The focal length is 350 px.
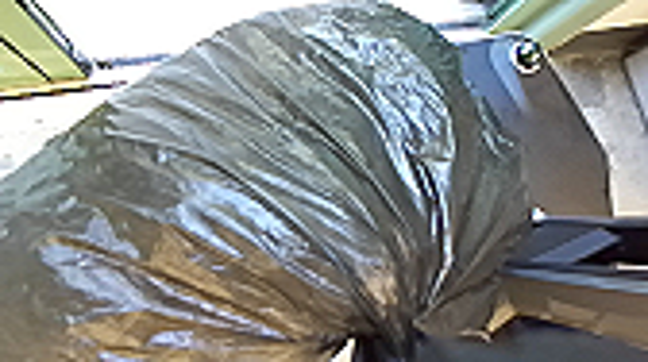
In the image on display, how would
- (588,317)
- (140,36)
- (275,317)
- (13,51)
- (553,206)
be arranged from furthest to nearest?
(140,36) → (13,51) → (553,206) → (588,317) → (275,317)

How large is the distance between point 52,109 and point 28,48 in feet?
0.47

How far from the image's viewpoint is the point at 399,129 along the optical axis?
5.58 inches

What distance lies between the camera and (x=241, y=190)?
125 millimetres

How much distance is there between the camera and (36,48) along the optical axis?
2.079 feet

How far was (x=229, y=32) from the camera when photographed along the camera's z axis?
0.546 ft

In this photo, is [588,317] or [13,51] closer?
[588,317]

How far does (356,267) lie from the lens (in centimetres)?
12.1

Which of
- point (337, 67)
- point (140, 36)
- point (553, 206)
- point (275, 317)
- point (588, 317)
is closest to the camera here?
point (275, 317)

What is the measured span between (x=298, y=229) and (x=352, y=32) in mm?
128

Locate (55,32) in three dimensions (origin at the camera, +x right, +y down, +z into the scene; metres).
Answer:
(-0.494, -0.274, 0.643)

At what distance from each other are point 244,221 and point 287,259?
2.1cm

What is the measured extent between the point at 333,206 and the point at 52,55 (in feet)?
2.59

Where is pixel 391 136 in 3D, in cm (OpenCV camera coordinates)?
(2.7, -1.8, 13.8)

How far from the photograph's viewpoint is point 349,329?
0.409 ft

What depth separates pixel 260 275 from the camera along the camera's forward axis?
0.405ft

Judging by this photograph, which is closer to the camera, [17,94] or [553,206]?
[553,206]

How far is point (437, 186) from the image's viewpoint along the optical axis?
0.454 ft

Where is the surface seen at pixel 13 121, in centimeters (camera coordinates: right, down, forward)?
(-63.0, -12.2, 70.8)

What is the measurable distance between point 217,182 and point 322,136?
0.04 metres

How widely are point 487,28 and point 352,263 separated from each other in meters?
1.02

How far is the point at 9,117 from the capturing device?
70.0cm

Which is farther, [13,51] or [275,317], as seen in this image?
[13,51]
